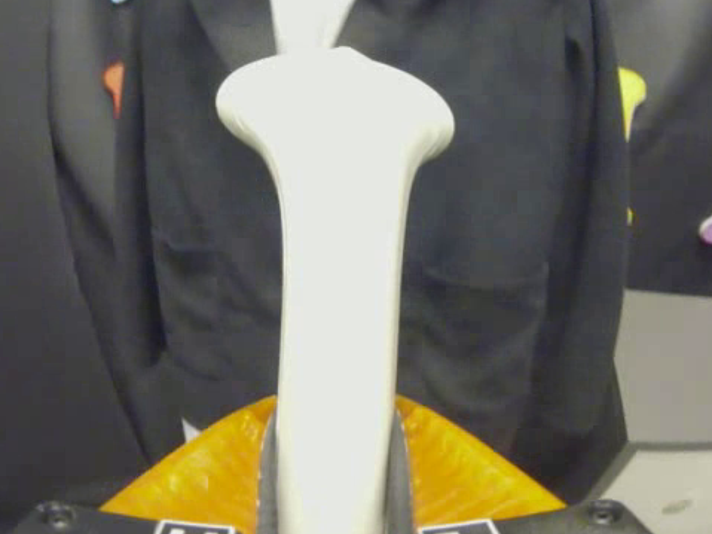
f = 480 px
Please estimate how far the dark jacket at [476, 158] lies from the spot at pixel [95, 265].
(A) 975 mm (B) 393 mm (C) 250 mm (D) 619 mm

A

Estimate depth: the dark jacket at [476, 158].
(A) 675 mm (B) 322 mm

B

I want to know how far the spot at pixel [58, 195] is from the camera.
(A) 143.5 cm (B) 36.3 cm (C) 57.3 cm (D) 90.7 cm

D

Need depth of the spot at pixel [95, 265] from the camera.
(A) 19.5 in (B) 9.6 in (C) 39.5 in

C

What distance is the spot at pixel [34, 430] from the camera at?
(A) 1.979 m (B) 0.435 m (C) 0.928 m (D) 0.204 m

C

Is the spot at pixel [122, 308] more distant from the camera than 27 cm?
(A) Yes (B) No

A

